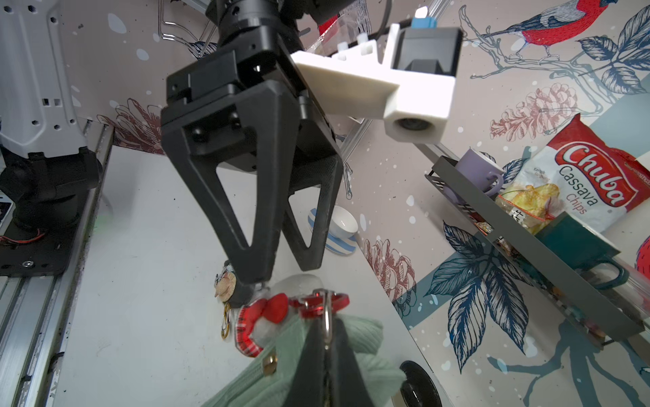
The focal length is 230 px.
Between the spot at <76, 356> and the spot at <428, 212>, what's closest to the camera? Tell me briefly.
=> The spot at <76, 356> is closer to the camera.
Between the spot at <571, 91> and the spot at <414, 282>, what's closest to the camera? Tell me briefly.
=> The spot at <571, 91> is closer to the camera.
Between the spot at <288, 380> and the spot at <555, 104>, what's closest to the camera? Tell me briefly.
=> The spot at <288, 380> is closer to the camera.
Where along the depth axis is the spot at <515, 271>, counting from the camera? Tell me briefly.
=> Close to 22.0 inches.
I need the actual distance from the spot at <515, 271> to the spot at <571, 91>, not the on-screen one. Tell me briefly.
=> ~15.9 inches
